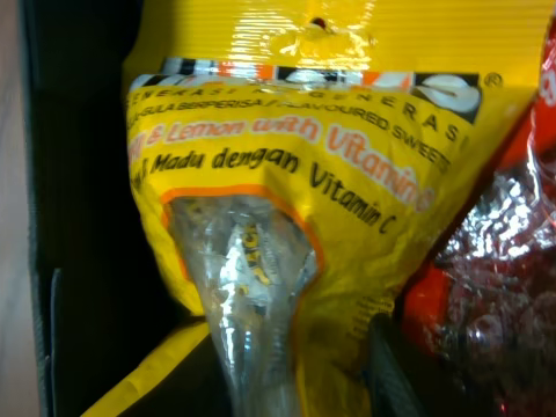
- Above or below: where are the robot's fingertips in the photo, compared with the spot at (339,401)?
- Above
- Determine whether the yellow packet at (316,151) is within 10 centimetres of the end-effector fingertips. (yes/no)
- Yes
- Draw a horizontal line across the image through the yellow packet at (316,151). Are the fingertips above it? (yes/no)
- No
